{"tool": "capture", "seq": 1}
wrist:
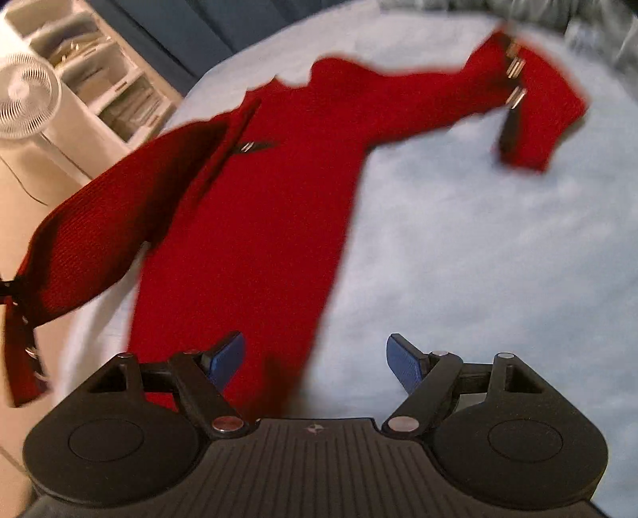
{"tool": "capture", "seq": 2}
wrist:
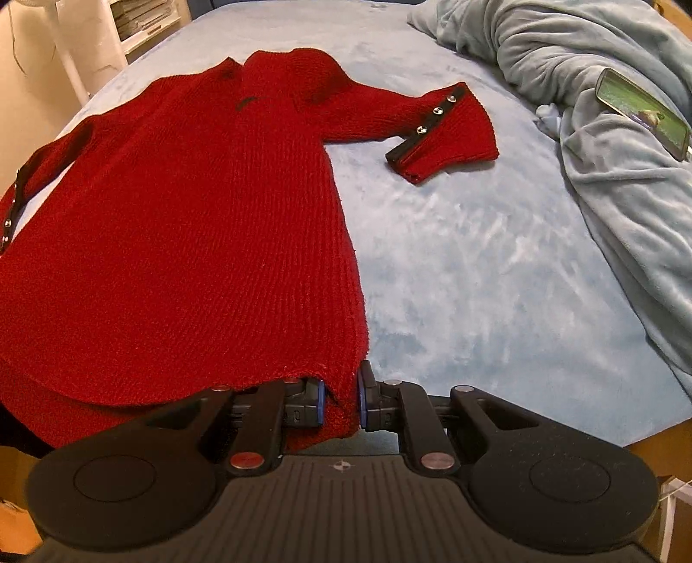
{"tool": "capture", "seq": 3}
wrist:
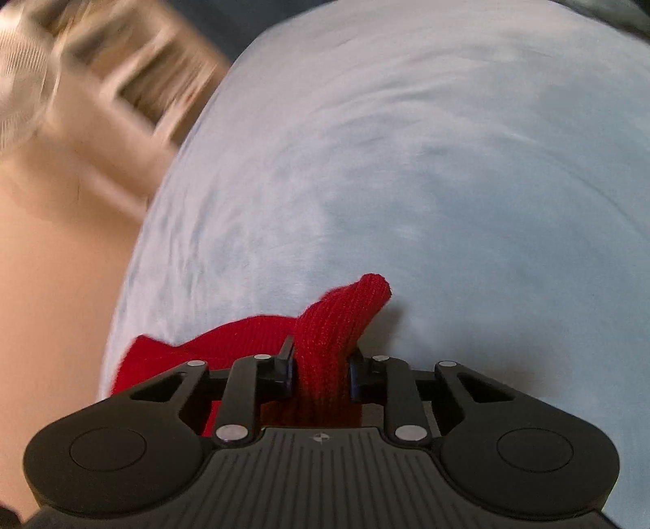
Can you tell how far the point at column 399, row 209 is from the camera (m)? About 0.243 m.
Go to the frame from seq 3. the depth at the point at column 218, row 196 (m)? About 0.409 m.
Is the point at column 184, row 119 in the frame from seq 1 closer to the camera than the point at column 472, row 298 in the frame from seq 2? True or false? False.
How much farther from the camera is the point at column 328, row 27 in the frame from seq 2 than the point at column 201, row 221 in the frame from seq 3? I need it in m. 0.304 m.
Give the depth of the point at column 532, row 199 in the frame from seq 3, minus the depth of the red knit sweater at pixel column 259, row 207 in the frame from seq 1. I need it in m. -0.136 m.
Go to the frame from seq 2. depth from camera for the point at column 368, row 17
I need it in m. About 0.780 m.
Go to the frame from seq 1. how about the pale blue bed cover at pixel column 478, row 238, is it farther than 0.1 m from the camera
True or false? True.
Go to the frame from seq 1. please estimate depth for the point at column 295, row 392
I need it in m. About 0.215 m.
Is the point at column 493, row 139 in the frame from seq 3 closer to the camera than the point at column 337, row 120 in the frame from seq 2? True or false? True.
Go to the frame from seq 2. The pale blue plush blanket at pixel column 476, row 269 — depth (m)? About 0.311 m.
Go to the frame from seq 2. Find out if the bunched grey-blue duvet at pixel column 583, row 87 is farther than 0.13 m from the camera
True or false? True.
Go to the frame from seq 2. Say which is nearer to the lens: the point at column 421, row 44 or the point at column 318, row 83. The point at column 318, row 83.
